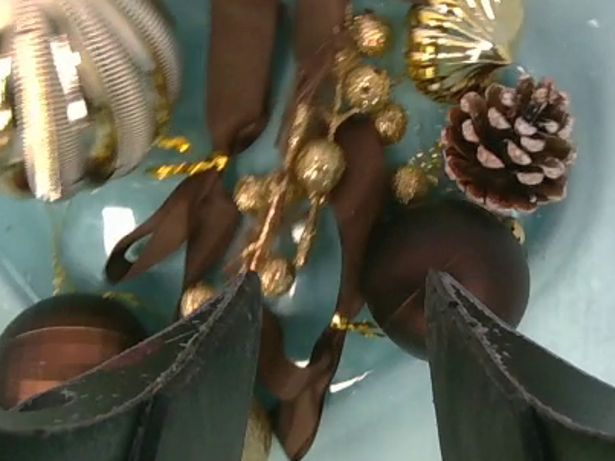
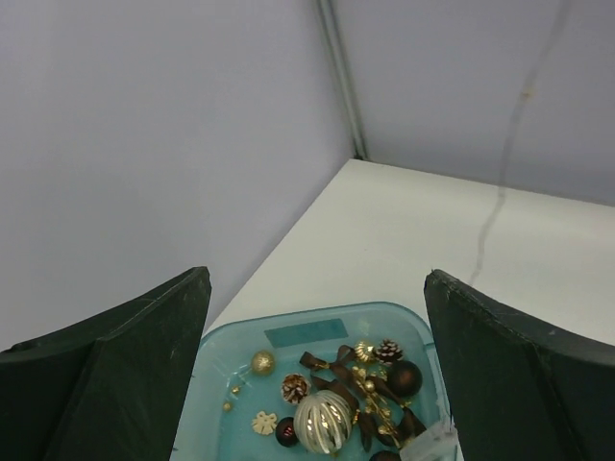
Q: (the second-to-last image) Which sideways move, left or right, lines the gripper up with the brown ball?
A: right
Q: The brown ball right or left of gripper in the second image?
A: right
